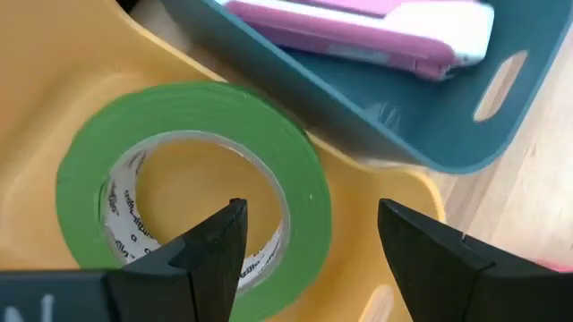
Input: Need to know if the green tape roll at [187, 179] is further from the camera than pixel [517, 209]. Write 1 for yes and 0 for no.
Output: 0
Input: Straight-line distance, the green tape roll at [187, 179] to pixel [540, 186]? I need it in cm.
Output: 26.6
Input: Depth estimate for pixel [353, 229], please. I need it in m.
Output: 0.169
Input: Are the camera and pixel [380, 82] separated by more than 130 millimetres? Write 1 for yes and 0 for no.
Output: 1
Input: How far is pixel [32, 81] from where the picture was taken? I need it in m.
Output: 0.137
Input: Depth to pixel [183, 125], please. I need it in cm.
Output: 11.6
